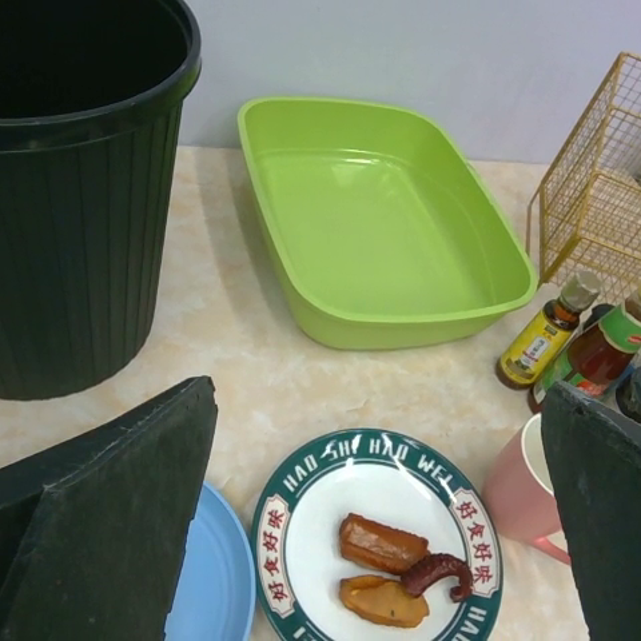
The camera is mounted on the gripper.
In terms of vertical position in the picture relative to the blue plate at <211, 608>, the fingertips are further up.
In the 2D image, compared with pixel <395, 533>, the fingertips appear higher.
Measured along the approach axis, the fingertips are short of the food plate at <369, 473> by 13.7 centimeters.
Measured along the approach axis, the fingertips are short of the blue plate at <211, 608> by 2.0 centimeters.
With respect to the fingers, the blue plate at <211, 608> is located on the left.
